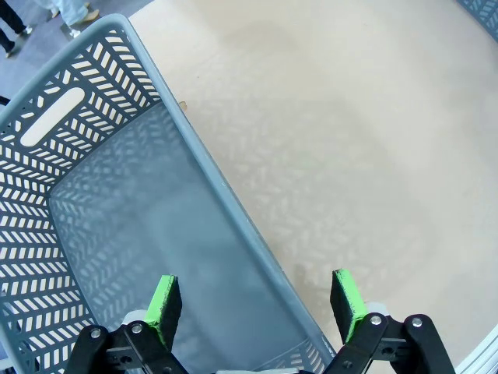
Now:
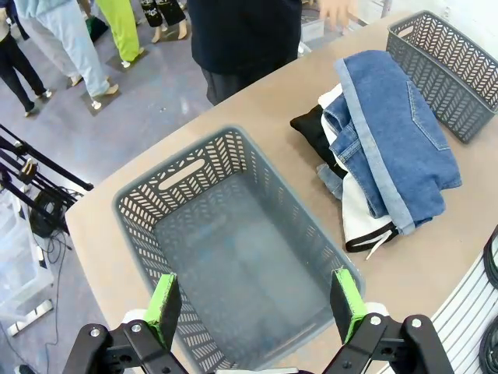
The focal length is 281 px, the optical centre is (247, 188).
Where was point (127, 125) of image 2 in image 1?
hidden
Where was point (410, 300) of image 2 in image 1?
hidden
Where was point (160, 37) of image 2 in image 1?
out of view
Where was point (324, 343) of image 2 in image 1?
out of view
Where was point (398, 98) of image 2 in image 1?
out of view
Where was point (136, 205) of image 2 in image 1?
[3, 173]
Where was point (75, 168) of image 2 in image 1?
hidden
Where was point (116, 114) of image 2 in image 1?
hidden
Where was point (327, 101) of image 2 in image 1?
out of view
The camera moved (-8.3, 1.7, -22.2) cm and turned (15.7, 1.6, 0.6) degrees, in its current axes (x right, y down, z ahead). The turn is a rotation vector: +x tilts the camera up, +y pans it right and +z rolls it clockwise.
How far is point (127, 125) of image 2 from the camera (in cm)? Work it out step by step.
Match in image 1: hidden, so can't triangulate
Estimated depth ≈ 179.4 cm
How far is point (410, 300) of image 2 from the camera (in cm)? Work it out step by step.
Match in image 1: hidden, so can't triangulate
Estimated depth ≈ 38.3 cm
